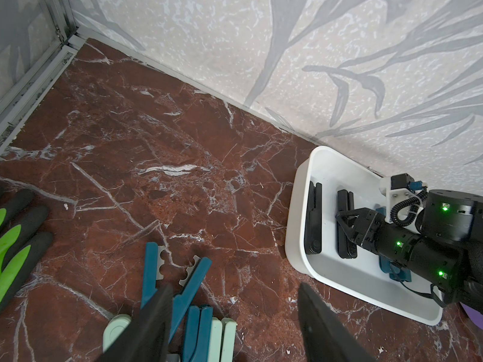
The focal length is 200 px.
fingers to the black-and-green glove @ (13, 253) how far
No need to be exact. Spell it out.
two hundred ninety-six millimetres
